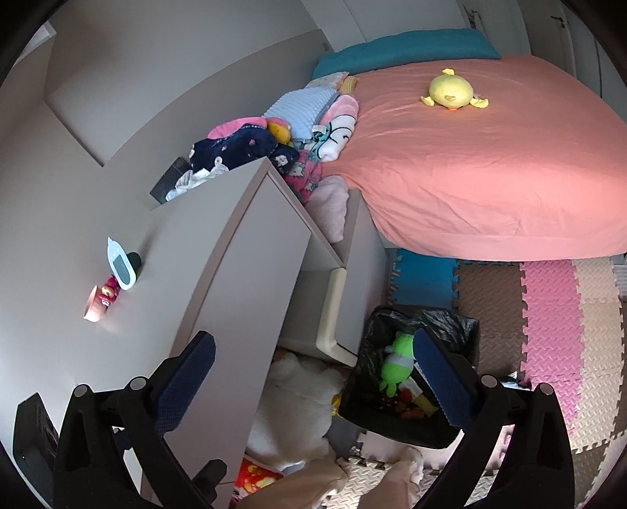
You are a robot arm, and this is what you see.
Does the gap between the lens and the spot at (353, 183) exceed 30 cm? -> yes
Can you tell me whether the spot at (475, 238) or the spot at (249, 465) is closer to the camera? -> That would be the spot at (249, 465).
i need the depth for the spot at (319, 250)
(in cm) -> The depth is 50.2 cm.
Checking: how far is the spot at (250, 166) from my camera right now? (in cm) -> Its depth is about 34.1 cm.
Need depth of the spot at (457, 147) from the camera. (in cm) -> The camera is 53.4 cm from the spot at (457, 147).
